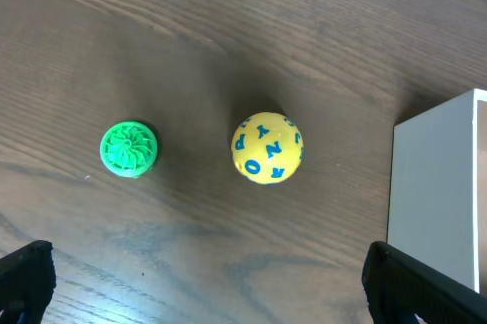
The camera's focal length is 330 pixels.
[request] Edge to edge, how wide is the yellow ball at pixel <267, 144>?
[reply] about 2.4 inches
[request] Edge to edge, how wide is the green ridged toy at pixel <129, 142>?
[reply] about 2.0 inches
[request] What distance is there between the green ridged toy at pixel <129, 142> and the yellow ball at pixel <267, 144>?
[reply] about 4.8 inches
